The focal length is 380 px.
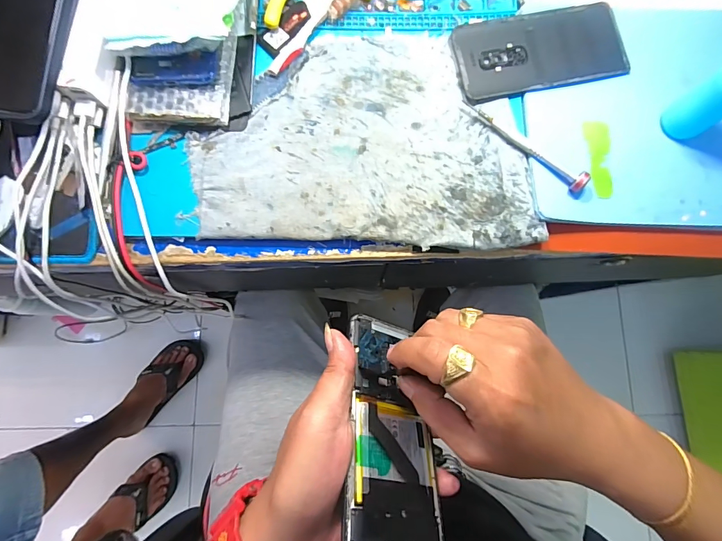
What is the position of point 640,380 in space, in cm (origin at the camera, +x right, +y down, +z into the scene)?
(79.4, 31.1, 107.9)

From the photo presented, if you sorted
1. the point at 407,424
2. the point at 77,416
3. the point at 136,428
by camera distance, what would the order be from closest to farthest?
the point at 407,424 → the point at 136,428 → the point at 77,416

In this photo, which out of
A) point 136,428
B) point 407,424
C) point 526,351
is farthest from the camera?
point 136,428

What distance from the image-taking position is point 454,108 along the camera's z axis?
33.6 centimetres

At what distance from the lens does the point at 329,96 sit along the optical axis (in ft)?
1.113

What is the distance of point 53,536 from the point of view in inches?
42.74

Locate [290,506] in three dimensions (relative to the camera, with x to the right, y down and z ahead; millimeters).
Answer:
(-39, 130, 216)

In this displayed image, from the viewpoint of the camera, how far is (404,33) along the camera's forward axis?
1.128ft

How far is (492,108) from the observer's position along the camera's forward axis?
0.334 meters

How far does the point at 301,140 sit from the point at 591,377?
1.188m

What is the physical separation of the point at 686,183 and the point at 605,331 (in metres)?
0.953

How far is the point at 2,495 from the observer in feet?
2.158

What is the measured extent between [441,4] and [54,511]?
1479 mm

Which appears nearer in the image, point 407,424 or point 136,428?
point 407,424

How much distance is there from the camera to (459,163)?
12.91 inches

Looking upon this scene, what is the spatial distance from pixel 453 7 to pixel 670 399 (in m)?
1.206

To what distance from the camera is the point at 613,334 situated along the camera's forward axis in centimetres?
111.4

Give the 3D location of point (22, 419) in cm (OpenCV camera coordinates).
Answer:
(-97.7, 42.8, 114.5)

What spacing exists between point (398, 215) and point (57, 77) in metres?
0.290

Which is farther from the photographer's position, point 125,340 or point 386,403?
point 125,340

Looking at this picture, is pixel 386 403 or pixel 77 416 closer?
pixel 386 403

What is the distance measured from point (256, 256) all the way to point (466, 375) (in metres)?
0.202

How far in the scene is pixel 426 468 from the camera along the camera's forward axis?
26.3cm
